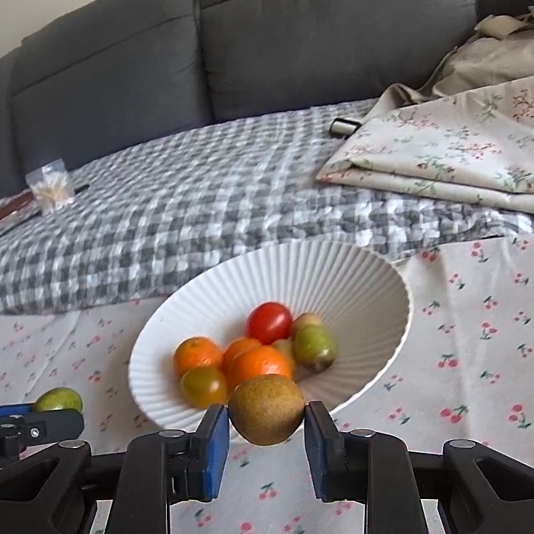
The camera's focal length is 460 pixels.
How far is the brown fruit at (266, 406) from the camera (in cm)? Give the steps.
Real size ≈ 2.2 cm
Endpoints: (256, 376), (279, 443)
Size in the image = sqrt((279 - 256)^2 + (443 - 376)^2) = 71 px
Depth = focal length * real size / size in the image = 460 * 2.2 / 71 = 14.3 cm
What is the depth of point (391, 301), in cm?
31.9
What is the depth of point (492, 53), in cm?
54.2
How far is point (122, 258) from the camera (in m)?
0.504
